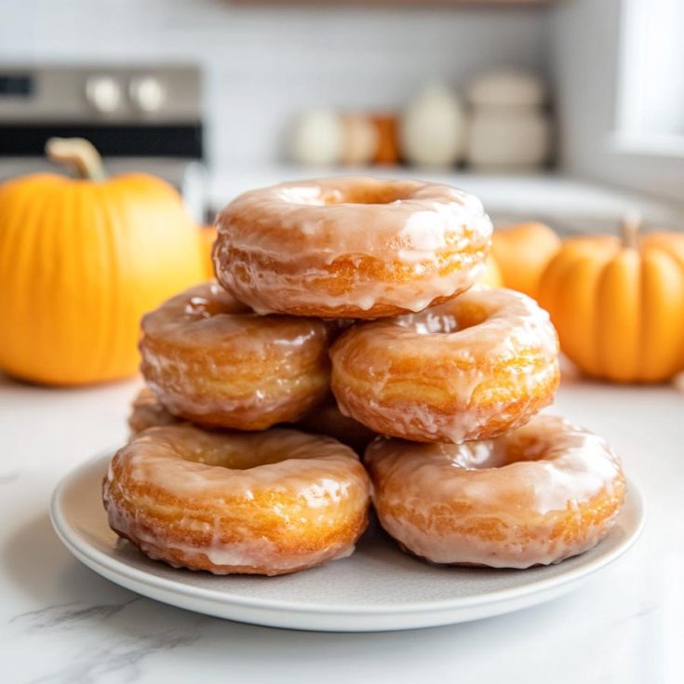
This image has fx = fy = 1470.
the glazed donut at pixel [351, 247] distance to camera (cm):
52.4
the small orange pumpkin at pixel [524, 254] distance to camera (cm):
94.5
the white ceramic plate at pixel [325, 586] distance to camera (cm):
49.9
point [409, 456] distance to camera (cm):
53.3
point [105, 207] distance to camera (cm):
86.0
